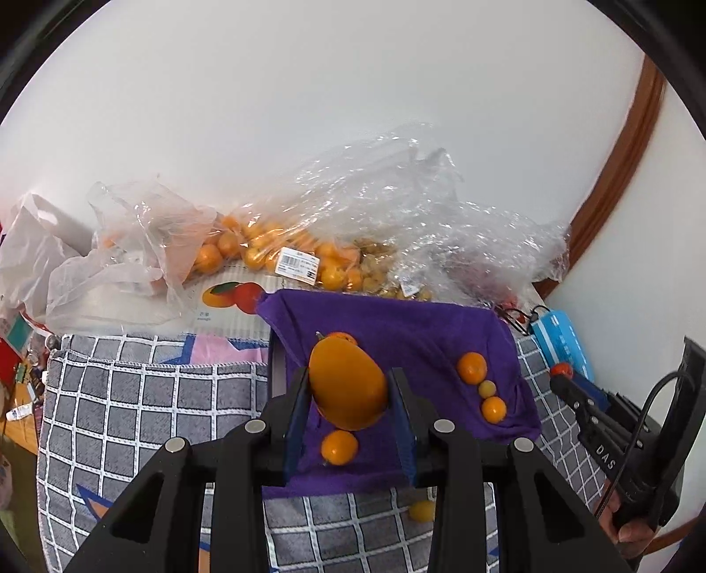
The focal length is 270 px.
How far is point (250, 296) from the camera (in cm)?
32.6
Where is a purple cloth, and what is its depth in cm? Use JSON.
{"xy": [411, 326], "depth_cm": 35.2}
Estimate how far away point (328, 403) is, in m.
0.107
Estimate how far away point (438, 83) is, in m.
0.262
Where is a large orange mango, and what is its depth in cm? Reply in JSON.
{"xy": [347, 387], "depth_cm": 10.5}
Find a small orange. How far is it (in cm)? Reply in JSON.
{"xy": [422, 510], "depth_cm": 19.7}
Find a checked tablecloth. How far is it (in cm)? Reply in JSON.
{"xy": [133, 397], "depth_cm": 20.1}
